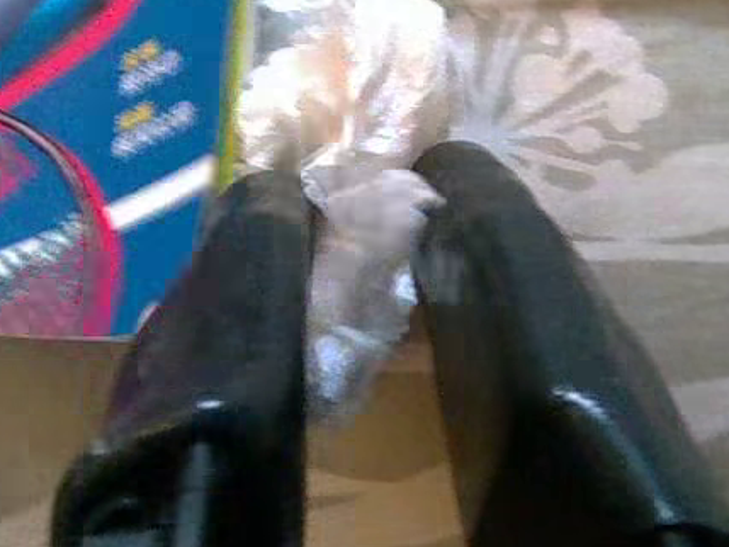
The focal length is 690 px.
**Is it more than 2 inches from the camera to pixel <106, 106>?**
Yes

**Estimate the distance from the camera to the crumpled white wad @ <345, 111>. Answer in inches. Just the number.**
4.1

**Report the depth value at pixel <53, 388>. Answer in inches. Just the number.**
5.2

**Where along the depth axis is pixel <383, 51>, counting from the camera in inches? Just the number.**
4.2

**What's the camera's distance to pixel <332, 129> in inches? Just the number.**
4.1

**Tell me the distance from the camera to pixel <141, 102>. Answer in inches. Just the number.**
4.2

